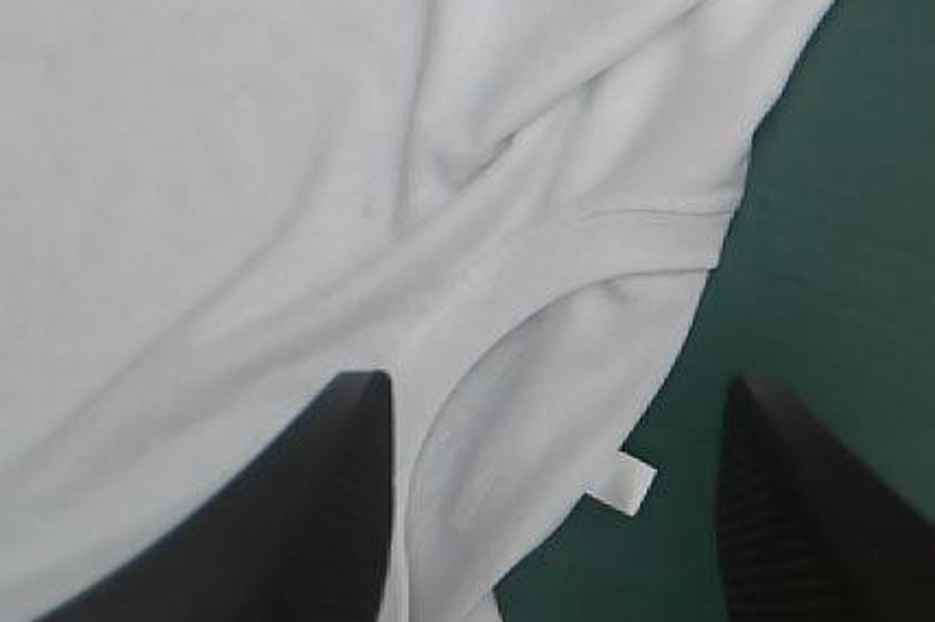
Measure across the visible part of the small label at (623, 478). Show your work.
Real size ~ 1.6 cm
Edges: (610, 505), (634, 457)
Size in the image = sqrt((634 - 610)**2 + (505 - 457)**2) = 54 px
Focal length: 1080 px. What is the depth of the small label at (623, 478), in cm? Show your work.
Depth = focal length * real size / size in the image = 1080 * 1.6 / 54 = 32.0 cm
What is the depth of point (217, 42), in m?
0.362
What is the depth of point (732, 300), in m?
0.325
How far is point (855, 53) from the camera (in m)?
0.335
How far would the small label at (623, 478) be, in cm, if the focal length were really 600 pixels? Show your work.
Depth = focal length * real size / size in the image = 600 * 1.6 / 54 = 17.8 cm
